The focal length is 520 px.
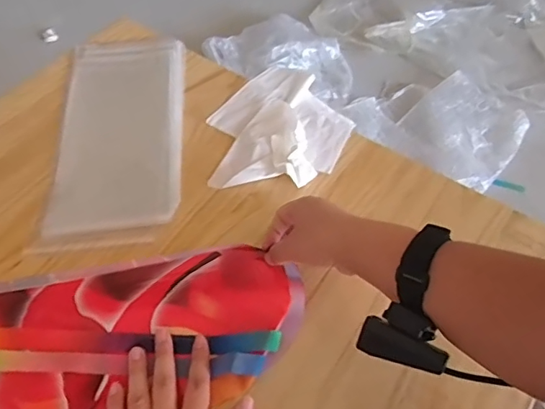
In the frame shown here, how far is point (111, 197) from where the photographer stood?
61.5cm

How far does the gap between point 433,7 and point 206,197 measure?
1279 millimetres

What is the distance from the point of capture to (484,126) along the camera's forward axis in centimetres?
130.6

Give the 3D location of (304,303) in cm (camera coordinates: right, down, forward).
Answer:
(3.4, 10.4, 54.5)

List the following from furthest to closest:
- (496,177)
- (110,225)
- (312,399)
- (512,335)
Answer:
(496,177)
(110,225)
(312,399)
(512,335)

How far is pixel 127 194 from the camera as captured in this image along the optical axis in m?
0.616

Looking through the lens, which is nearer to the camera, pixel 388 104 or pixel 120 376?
pixel 120 376

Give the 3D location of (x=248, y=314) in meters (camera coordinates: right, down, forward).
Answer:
(-0.025, 0.113, 0.537)

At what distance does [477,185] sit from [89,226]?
961 mm

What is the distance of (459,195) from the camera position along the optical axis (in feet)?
2.062

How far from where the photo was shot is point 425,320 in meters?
0.395

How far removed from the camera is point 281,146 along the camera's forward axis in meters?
0.666

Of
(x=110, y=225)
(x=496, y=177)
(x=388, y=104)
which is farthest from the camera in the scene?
(x=388, y=104)

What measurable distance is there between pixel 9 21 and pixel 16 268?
4.521ft

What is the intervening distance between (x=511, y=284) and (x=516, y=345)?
4.4cm

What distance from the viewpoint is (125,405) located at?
1.594ft

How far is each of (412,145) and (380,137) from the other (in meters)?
0.086

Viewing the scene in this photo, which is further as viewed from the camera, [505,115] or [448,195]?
[505,115]

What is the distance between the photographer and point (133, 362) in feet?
1.687

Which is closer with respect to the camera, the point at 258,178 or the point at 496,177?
the point at 258,178

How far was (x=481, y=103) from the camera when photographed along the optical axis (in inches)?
54.05

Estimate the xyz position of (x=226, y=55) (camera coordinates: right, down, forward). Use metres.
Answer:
(-0.129, -0.420, 1.477)

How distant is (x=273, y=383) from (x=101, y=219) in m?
0.268
